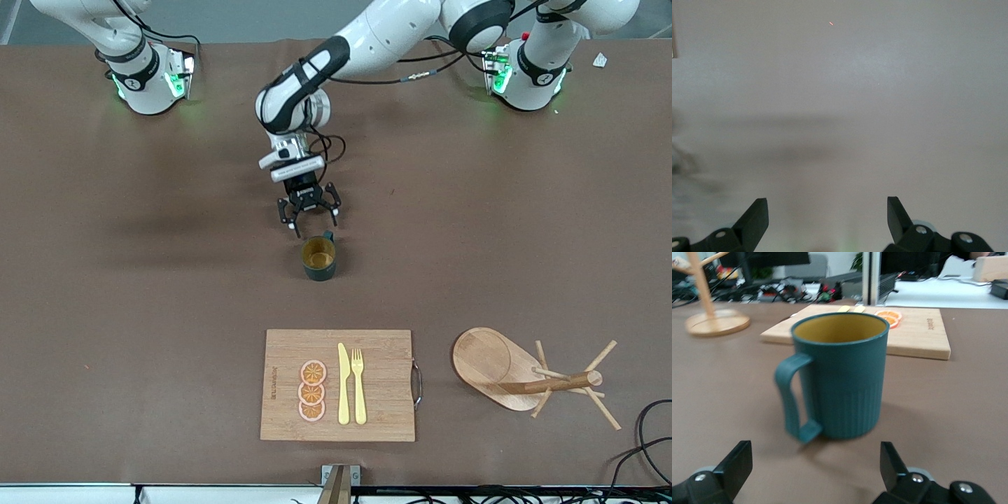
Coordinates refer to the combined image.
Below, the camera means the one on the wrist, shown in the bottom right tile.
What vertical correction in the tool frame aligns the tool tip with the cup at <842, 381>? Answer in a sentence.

In the wrist camera image, the vertical offset of the cup at <842, 381> from the gripper's pointing line is 5.5 centimetres up.

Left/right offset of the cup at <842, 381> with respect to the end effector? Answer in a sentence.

With respect to the gripper tips, the lateral displacement of the cup at <842, 381> is 2.0 centimetres right.

